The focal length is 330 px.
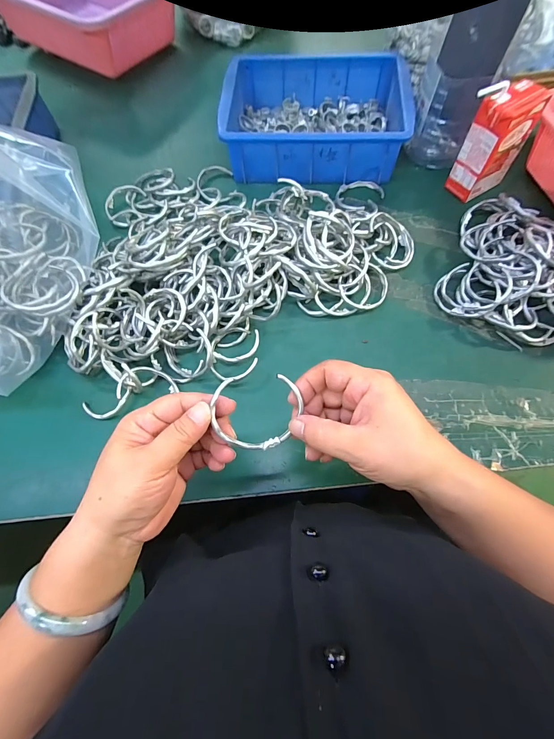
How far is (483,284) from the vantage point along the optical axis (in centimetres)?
39.0

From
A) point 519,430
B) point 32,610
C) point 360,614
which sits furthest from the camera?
point 519,430

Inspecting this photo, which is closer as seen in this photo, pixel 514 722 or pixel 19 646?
pixel 514 722

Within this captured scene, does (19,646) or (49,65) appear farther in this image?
(49,65)

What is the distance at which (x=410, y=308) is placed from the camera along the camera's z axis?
0.389 m

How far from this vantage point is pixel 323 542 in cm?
21.3

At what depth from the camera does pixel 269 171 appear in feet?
1.504

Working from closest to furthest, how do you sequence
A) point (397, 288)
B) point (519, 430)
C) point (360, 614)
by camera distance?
point (360, 614) < point (519, 430) < point (397, 288)

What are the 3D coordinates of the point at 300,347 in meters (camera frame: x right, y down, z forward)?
(0.027, -0.025, 0.380)

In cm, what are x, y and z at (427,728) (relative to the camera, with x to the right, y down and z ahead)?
(5.6, 13.3, 12.4)

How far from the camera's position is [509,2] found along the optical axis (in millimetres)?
350

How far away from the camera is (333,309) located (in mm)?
383

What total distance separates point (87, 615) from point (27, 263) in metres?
0.339

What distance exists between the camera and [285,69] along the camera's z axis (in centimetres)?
48.1

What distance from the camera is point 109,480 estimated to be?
20.8 cm

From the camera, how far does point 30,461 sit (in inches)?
13.14

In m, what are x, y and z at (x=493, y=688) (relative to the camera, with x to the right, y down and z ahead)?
(0.087, 0.128, 0.134)

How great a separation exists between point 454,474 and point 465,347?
204mm

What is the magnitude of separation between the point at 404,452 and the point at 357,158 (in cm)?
39.9

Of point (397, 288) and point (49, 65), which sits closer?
point (397, 288)

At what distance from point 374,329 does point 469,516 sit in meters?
0.218

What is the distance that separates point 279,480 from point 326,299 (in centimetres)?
21.3
